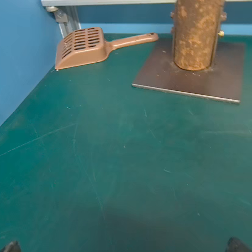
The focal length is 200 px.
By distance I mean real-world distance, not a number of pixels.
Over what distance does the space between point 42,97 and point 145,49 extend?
0.19 m

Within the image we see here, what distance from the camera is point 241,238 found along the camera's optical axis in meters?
0.16

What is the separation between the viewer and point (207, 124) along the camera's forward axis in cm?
22.9

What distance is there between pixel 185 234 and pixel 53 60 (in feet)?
1.28

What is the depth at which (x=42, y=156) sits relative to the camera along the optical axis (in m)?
0.23

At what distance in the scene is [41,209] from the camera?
0.623 feet

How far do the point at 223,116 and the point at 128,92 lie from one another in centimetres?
12.4

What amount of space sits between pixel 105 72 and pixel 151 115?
0.12m

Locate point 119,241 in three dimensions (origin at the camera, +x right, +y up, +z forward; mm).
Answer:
(-5, -86, 165)

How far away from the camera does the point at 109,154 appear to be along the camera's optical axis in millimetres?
220

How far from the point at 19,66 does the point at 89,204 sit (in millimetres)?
267

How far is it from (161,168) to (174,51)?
0.562ft

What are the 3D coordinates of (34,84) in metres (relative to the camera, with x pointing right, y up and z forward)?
(-0.169, 0.071, 0.369)

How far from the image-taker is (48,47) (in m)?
0.41

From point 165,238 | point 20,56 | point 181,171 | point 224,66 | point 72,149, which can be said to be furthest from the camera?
point 20,56

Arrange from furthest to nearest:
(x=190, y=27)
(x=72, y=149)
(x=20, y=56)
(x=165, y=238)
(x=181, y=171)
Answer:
(x=20, y=56) > (x=190, y=27) > (x=72, y=149) > (x=181, y=171) > (x=165, y=238)

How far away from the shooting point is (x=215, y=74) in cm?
28.1

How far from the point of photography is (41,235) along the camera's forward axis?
17.5 cm

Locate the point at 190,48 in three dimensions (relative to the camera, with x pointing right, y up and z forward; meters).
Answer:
(0.087, 0.098, 0.276)

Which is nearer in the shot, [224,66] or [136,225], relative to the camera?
[136,225]

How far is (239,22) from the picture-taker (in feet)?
1.15

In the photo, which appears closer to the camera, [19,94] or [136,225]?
[136,225]

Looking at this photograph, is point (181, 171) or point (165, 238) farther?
point (181, 171)
